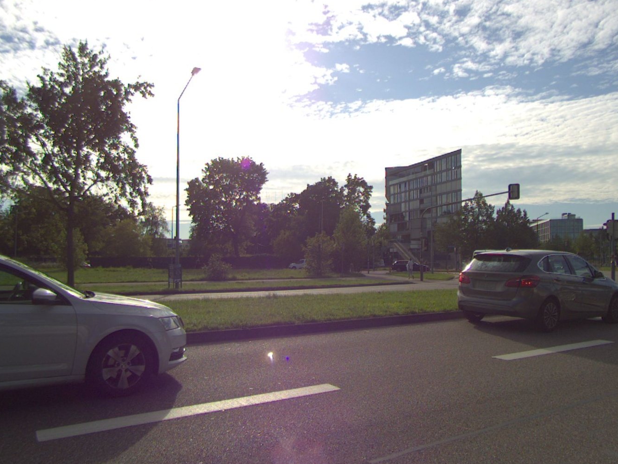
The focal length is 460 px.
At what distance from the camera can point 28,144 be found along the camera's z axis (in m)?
19.3

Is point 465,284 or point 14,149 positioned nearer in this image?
point 465,284

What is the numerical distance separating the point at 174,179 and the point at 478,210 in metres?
70.2

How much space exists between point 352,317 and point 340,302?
1.32 metres

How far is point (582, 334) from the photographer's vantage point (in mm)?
8626

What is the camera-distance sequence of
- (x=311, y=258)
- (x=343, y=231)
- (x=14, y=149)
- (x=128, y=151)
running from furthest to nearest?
(x=343, y=231) → (x=311, y=258) → (x=128, y=151) → (x=14, y=149)

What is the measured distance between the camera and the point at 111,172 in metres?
21.9

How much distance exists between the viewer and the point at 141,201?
21277mm

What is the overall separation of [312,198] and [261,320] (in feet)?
234

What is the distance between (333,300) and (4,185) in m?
16.8

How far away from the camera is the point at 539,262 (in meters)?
9.46

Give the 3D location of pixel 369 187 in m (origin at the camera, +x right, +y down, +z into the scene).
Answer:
(10.18, -7.22, 79.15)

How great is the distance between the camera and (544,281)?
9179mm

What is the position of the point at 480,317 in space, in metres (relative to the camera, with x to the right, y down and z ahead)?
(3.77, 1.84, 10.45)

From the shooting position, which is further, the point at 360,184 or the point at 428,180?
the point at 360,184

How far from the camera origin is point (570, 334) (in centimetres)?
858

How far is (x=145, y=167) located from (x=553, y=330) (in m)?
20.6

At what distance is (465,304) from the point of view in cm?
997

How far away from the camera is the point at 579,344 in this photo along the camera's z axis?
7.81 m

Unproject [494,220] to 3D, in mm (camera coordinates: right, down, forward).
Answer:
(31498, -1811, 81386)

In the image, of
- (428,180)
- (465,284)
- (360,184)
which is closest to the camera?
(465,284)

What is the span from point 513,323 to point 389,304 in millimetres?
2535

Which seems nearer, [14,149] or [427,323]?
[427,323]
